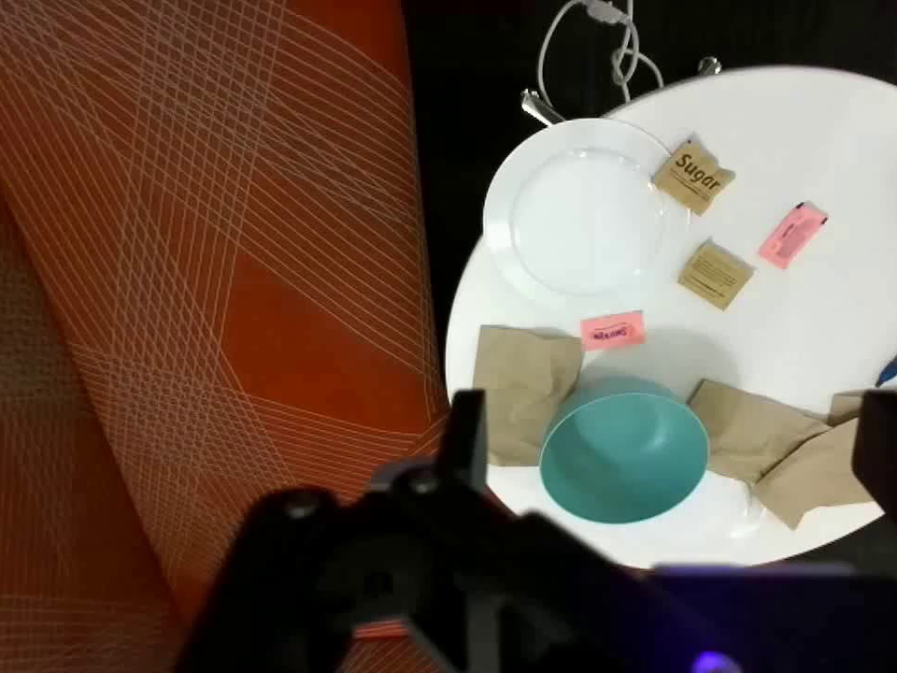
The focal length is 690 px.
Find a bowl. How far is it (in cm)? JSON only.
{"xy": [624, 456], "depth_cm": 75.4}
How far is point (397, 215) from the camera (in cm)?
87.6
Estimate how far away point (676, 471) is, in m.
0.709
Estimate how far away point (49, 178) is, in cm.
82.3
